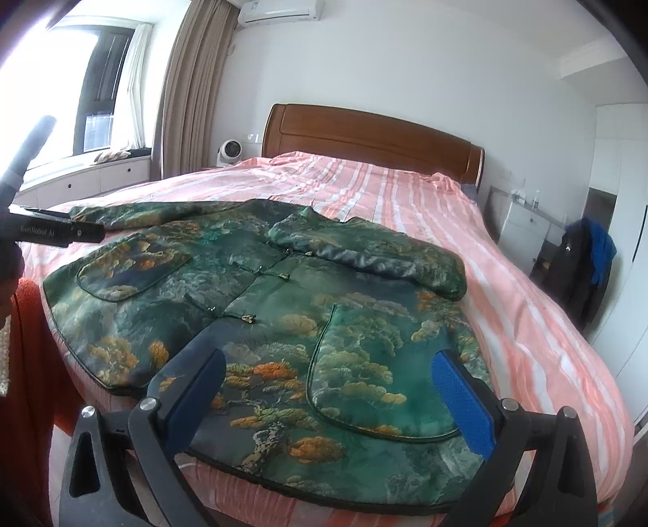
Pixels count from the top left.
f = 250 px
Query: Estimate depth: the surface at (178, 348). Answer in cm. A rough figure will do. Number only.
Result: 19
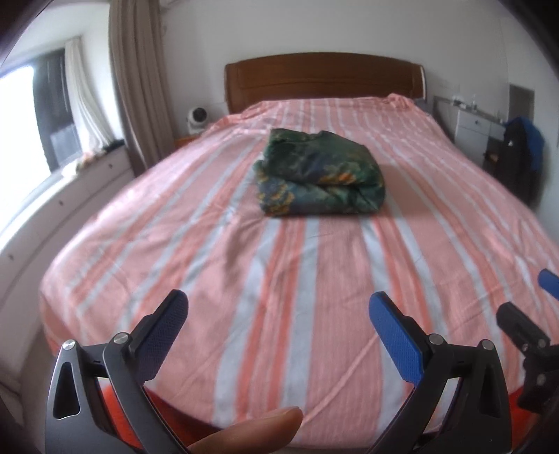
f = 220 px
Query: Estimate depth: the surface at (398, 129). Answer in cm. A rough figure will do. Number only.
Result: 89
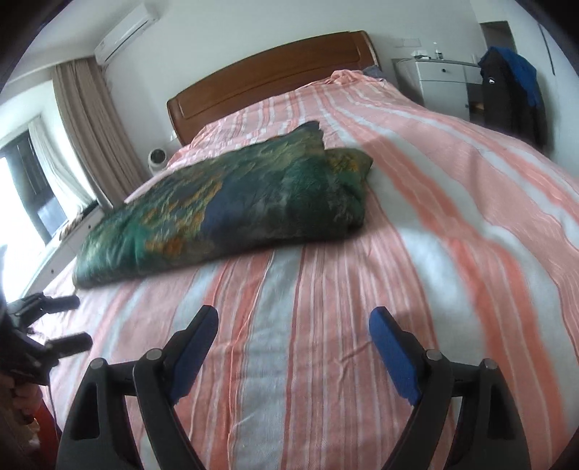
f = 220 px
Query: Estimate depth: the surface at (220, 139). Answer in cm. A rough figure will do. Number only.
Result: 124
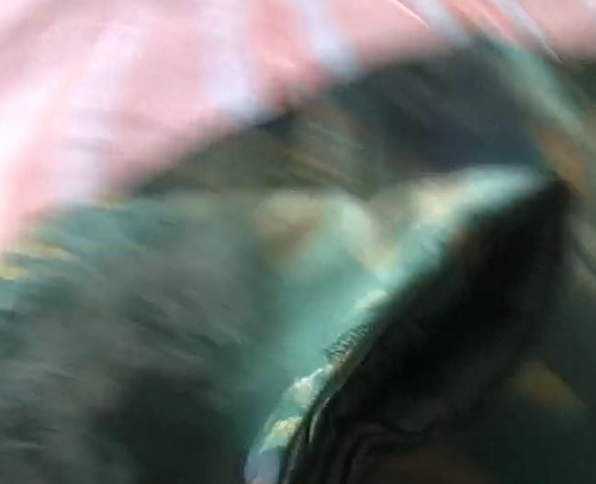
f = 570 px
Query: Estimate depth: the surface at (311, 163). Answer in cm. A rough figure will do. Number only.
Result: 28
